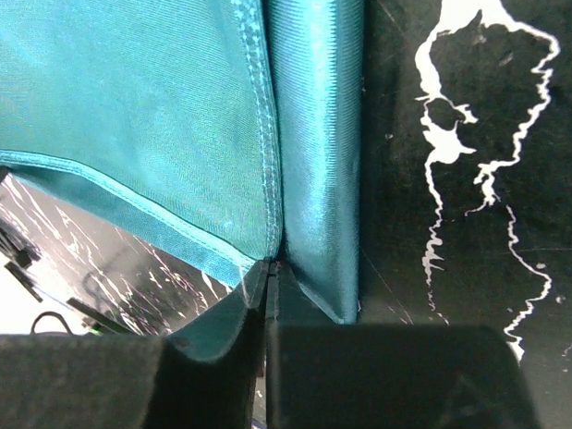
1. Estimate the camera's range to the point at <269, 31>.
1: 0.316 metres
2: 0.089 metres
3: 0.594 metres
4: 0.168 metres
2
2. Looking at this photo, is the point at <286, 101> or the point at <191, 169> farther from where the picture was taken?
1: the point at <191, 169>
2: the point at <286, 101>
1
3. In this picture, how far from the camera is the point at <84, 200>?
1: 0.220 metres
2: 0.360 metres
1
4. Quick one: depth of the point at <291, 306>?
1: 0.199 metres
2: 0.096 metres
2
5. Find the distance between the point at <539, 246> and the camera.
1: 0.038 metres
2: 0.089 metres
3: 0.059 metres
2
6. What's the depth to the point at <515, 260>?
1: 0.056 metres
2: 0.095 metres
2
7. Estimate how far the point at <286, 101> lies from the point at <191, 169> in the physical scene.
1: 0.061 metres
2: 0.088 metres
1
